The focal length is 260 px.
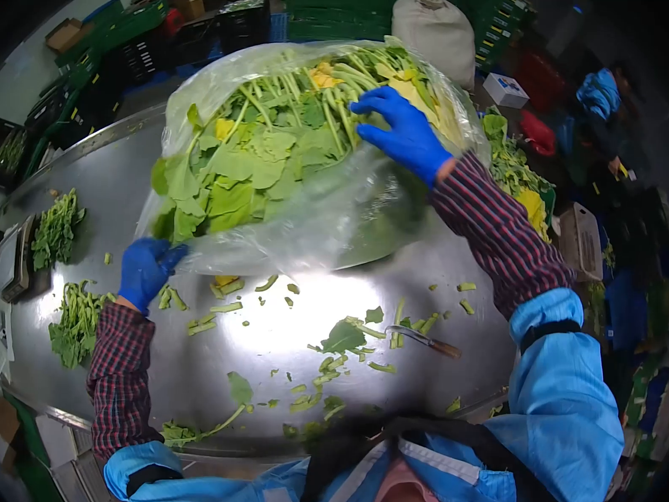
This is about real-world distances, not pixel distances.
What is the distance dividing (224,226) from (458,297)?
0.568 m

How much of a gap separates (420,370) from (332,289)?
0.954 ft

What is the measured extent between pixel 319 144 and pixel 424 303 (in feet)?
1.427

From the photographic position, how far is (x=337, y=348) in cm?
54.3

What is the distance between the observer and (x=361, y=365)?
54.5cm

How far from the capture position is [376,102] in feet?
0.917

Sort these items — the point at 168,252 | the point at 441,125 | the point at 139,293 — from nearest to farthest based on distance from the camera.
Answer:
1. the point at 139,293
2. the point at 168,252
3. the point at 441,125

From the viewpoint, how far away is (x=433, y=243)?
689 millimetres

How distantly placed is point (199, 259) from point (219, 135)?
0.659 feet

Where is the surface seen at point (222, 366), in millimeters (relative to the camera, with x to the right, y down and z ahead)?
(-246, 256, 496)

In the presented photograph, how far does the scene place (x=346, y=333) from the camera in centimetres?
54.7

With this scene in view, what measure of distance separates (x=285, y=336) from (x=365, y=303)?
0.652 ft

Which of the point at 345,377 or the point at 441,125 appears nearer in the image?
the point at 441,125

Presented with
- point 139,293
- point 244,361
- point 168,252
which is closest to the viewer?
point 139,293

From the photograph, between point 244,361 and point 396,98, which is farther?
point 244,361

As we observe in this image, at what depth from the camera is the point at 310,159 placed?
0.364 meters

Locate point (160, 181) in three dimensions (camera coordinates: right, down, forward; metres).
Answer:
(-0.255, -0.105, 0.310)

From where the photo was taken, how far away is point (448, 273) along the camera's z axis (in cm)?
63.3

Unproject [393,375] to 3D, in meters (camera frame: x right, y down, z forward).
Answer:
(0.139, 0.287, 0.545)

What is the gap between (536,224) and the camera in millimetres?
777

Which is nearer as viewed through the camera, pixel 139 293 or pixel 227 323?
pixel 139 293

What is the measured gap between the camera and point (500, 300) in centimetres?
28.4

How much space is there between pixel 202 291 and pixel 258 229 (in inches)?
12.98
